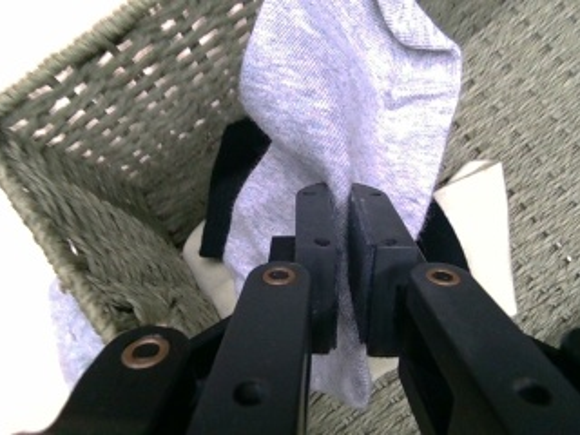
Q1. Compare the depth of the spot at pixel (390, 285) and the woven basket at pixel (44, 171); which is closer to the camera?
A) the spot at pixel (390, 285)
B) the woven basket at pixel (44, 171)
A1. A

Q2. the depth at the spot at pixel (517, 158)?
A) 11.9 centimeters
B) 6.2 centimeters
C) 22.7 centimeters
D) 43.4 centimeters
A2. C

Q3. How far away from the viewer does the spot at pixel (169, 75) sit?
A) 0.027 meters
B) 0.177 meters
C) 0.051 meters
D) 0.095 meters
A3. B

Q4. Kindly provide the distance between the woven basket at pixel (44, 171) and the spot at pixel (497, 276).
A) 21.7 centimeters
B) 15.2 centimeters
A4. A

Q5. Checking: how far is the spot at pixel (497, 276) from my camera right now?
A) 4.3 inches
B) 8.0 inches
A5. B

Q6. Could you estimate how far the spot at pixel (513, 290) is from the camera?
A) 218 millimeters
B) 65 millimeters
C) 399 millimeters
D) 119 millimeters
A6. A

